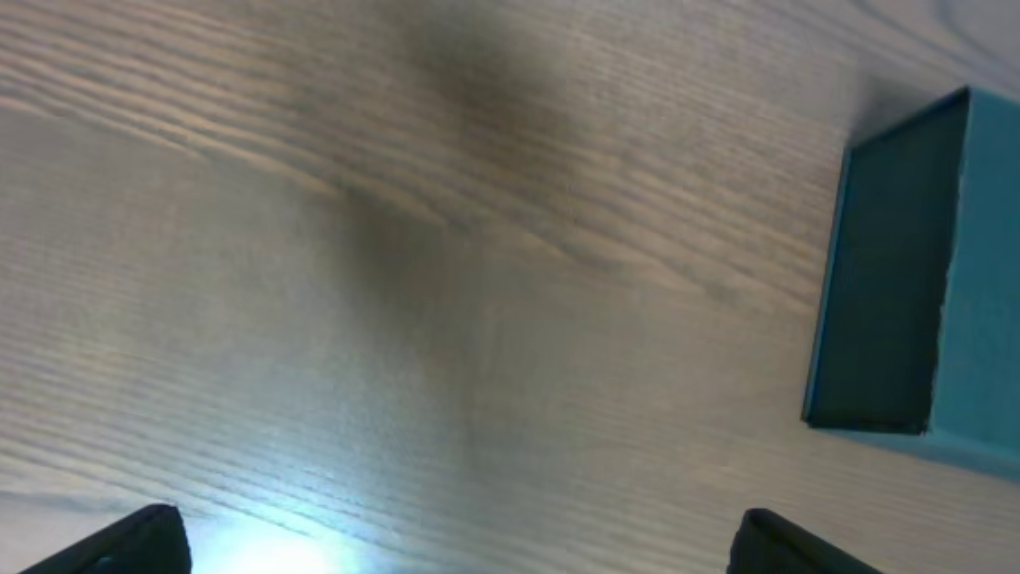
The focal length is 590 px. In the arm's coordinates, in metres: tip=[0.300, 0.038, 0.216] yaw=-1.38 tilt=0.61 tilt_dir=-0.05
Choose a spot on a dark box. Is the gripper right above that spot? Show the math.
Dark box: at (920, 365)
Going straight down, the gripper lands at: (383, 446)
Error right in the image ≈ 0.260 m
Error up in the image ≈ 0.043 m
Image right, in the arm's axes = (cos(yaw), sin(yaw)) = (cos(-1.38), sin(-1.38)) = (0.190, -0.982)
Image up, in the arm's axes = (-sin(yaw), cos(yaw)) = (0.982, 0.190)
Move = error right × image right + error up × image up = 0.260 × (0.190, -0.982) + 0.043 × (0.982, 0.190) = (0.092, -0.247) m
Target = tip + move = (0.300, 0.038) + (0.092, -0.247) = (0.392, -0.209) m
Distance to move = √(0.092² + (-0.247)²) = 0.264 m
Lined up (within 0.02 m)? 0.264 ≥ 0.02, so no
